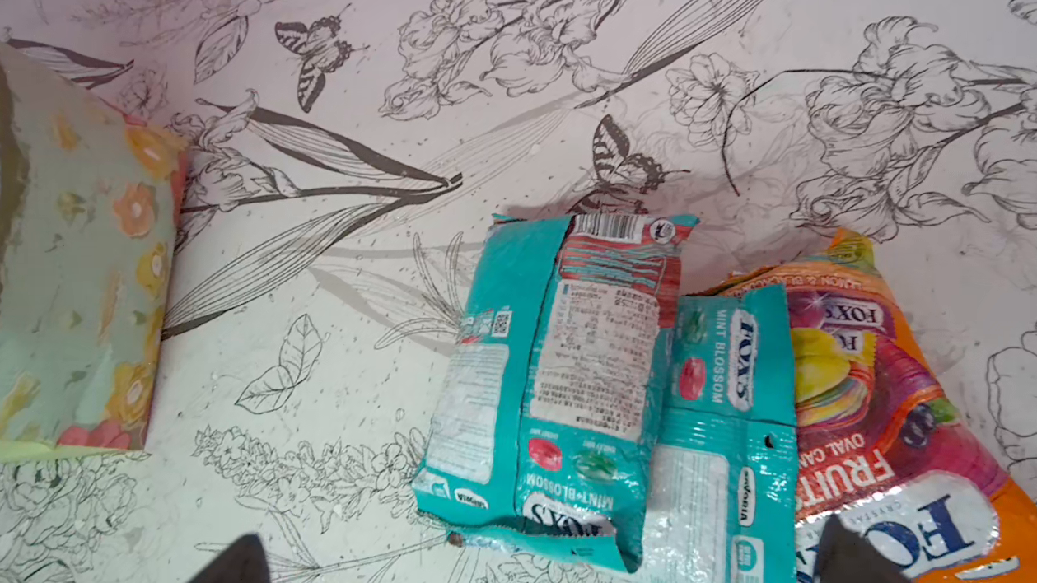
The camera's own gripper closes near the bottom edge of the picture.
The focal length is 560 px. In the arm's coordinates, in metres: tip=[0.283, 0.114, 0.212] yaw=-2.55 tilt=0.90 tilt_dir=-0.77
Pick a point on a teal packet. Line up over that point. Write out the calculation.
Teal packet: at (722, 482)
Spot straight below the gripper: (622, 532)
Error right in the image ≈ 0.039 m
Error up in the image ≈ 0.017 m
Image right, in the arm's axes = (cos(yaw), sin(yaw)) = (cos(-2.55), sin(-2.55)) = (-0.830, -0.558)
Image up, in the arm's axes = (-sin(yaw), cos(yaw)) = (0.558, -0.830)
Move = error right * image right + error up * image up = 0.039 * (-0.830, -0.558) + 0.017 * (0.558, -0.830) = (-0.023, -0.036) m
Target = tip + move = (0.283, 0.114) + (-0.023, -0.036) = (0.260, 0.078) m
Distance to move = sqrt((-0.023)^2 + (-0.036)^2) = 0.043 m
Lined up before moving (within 0.02 m)? 0.043 >= 0.02, so no
